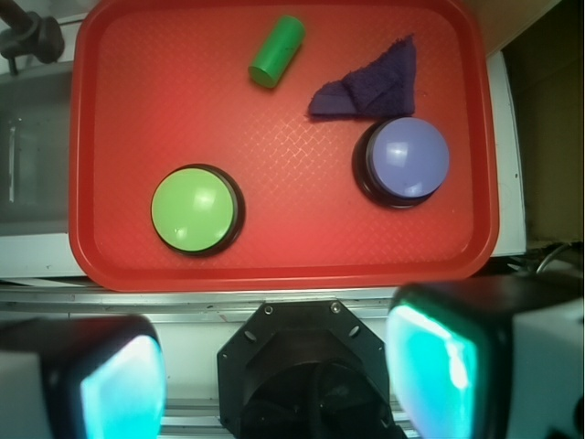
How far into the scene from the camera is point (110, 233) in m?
0.280

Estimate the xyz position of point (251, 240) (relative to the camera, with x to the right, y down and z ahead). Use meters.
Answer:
(-0.024, 0.016, 0.283)

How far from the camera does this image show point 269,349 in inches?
9.44

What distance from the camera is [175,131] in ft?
0.936

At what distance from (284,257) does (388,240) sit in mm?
100

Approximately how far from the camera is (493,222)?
27.8cm

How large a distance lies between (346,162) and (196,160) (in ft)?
0.470

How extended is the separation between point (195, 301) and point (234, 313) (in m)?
0.038

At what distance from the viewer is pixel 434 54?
29.6 centimetres

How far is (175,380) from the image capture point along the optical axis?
274 millimetres

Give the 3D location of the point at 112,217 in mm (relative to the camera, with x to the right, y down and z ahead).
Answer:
(-156, -6, 280)

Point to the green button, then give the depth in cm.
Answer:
[193, 208], 24.9 cm

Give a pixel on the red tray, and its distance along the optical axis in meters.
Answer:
(111, 265), 0.276 meters

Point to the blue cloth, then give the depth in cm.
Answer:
(370,87), 26.6 cm

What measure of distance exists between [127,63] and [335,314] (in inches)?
12.18

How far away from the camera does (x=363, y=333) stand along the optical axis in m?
0.257

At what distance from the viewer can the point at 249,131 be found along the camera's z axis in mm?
287

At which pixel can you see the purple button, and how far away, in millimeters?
[402, 158], 255 millimeters
